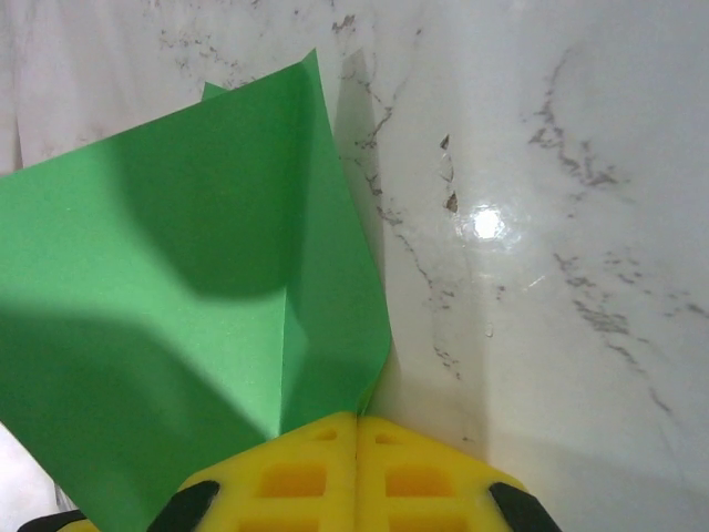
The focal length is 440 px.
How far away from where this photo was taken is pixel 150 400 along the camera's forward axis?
0.107 metres

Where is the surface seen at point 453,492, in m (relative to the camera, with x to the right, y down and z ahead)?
(0.015, 0.033, 0.064)

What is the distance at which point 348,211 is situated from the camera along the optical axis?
89 mm

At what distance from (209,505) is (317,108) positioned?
0.247 feet

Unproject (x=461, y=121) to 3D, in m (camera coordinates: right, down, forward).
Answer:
(0.017, -0.024, 0.070)

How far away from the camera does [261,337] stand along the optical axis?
0.107 metres

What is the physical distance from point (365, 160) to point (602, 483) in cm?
6.7

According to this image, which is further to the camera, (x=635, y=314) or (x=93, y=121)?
(x=93, y=121)

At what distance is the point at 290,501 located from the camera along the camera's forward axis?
0.059 meters

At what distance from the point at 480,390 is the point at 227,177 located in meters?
0.067

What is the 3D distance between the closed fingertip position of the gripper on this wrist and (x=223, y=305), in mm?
44

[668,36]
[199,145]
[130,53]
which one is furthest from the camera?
[130,53]

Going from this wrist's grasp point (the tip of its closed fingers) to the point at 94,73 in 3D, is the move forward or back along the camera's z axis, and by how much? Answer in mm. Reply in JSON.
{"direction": "forward", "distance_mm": 135}

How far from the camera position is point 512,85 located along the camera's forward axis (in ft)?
0.209

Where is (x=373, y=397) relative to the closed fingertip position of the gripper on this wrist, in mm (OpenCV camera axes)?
(4, -8, 1)

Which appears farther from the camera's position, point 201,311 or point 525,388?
point 201,311

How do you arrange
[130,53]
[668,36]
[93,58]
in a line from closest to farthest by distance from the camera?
1. [668,36]
2. [130,53]
3. [93,58]

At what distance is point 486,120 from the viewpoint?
0.067 metres

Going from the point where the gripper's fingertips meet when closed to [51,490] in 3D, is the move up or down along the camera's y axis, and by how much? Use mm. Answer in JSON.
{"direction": "down", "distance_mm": 275}

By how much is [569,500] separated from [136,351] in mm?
94

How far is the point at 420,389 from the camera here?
0.084m

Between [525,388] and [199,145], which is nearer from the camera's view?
[525,388]

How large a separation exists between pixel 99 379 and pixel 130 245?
3.4cm

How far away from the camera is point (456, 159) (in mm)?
72

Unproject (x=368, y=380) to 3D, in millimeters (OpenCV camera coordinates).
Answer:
(3, 23, 91)

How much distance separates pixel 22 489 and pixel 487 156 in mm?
768

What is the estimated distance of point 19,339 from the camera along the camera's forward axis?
0.323 ft
